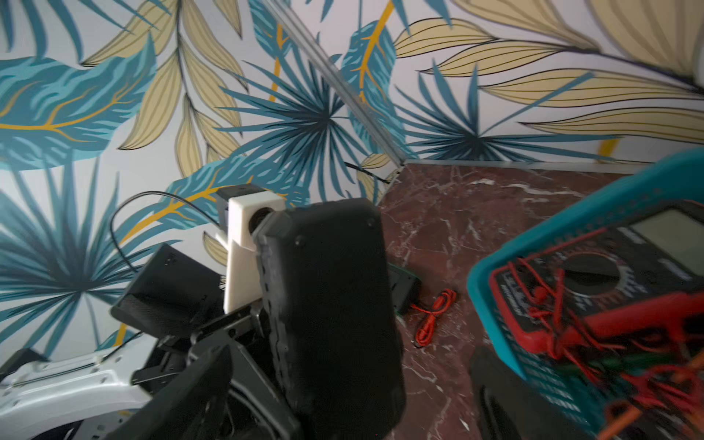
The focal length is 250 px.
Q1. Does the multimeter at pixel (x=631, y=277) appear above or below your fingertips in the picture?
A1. In the picture, the multimeter at pixel (x=631, y=277) is above the fingertips.

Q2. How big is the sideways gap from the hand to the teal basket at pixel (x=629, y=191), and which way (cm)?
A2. About 30.1 cm to the right.

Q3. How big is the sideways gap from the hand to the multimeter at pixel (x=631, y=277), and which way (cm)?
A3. About 24.8 cm to the right.

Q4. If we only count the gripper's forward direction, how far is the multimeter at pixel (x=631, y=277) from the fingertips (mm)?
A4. Approximately 110 mm.

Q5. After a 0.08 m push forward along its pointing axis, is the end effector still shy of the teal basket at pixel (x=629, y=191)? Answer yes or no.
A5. Yes.

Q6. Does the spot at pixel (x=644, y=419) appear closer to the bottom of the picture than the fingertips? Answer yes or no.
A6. Yes.

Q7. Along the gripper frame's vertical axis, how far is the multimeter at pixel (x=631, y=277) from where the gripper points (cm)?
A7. Shift 5.2 cm down.

